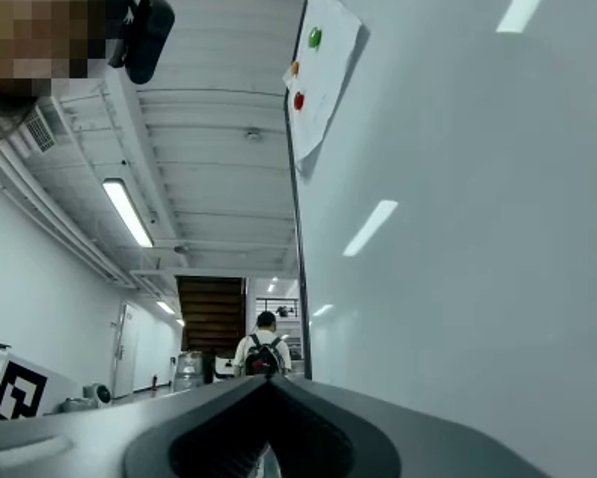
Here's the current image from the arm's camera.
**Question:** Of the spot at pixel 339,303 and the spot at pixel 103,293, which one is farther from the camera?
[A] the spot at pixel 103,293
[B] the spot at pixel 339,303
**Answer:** A

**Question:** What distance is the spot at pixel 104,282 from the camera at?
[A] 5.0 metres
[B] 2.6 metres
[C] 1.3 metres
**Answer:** B

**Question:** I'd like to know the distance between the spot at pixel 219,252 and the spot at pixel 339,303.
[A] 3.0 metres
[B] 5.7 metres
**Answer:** A

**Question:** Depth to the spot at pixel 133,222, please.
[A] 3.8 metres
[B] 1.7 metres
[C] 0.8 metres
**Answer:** B

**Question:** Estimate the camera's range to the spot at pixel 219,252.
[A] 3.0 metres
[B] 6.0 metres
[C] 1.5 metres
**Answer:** A

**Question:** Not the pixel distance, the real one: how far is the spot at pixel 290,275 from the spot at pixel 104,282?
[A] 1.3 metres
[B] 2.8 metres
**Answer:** B

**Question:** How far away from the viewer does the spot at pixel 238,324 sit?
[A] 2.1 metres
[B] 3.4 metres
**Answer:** B

